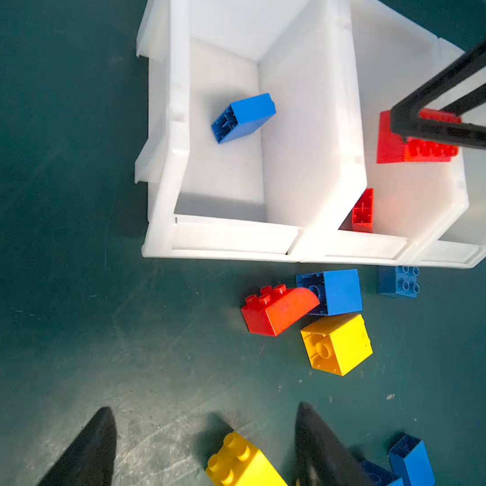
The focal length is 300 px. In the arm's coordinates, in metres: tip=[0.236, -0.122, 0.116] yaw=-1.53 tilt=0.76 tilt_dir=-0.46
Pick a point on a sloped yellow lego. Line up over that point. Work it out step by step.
Sloped yellow lego: at (238, 466)
Where the gripper would land: (130, 349)
Gap right in the picture ~ 0.064 m
Gap up in the picture ~ -0.067 m
Picture right, in the arm's axes = (cos(yaw), sin(yaw)) = (cos(-1.53), sin(-1.53)) = (0.041, -0.999)
Picture up, in the arm's axes = (-sin(yaw), cos(yaw)) = (0.999, 0.041)
Move = gap right * picture right + gap up * picture up = 0.064 * (0.041, -0.999) + (-0.067) * (0.999, 0.041) = (-0.064, -0.067) m
Goal = tip + move = (0.236, -0.122) + (-0.064, -0.067) = (0.172, -0.189) m
Distance to move = sqrt((-0.064)**2 + (-0.067)**2) = 0.093 m
Lined up already (within 0.02 m)? 0.093 >= 0.02, so no
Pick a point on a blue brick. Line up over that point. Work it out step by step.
Blue brick: at (247, 114)
Where the gripper would land: (130, 349)
Gap right in the picture ~ 0.066 m
Gap up in the picture ~ 0.147 m
Picture right, in the arm's axes = (cos(yaw), sin(yaw)) = (cos(-1.53), sin(-1.53)) = (0.041, -0.999)
Picture up, in the arm's axes = (-sin(yaw), cos(yaw)) = (0.999, 0.041)
Move = gap right * picture right + gap up * picture up = 0.066 * (0.041, -0.999) + 0.147 * (0.999, 0.041) = (0.150, -0.060) m
Goal = tip + move = (0.236, -0.122) + (0.150, -0.060) = (0.386, -0.182) m
Distance to move = sqrt(0.150**2 + (-0.060)**2) = 0.162 m
Lined up already (within 0.02 m)? 0.162 >= 0.02, so no
